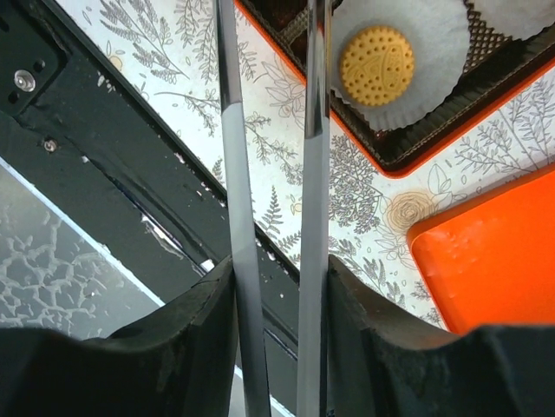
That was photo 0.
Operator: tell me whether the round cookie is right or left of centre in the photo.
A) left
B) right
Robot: B
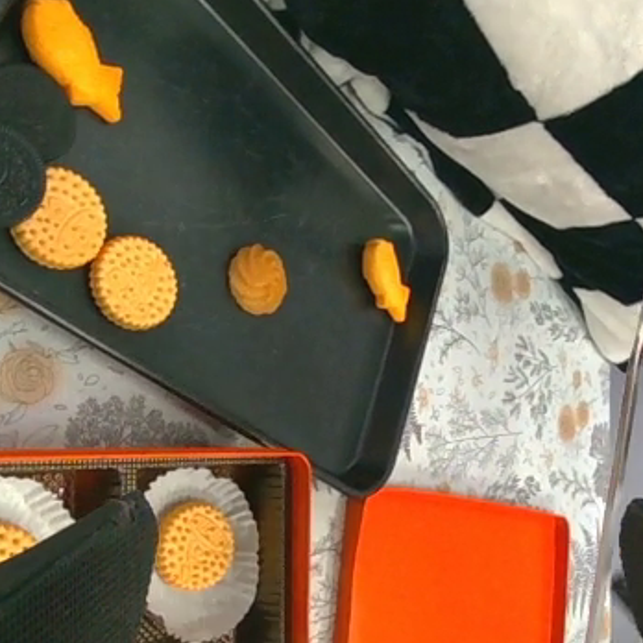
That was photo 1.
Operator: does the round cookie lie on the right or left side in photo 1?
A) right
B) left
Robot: B
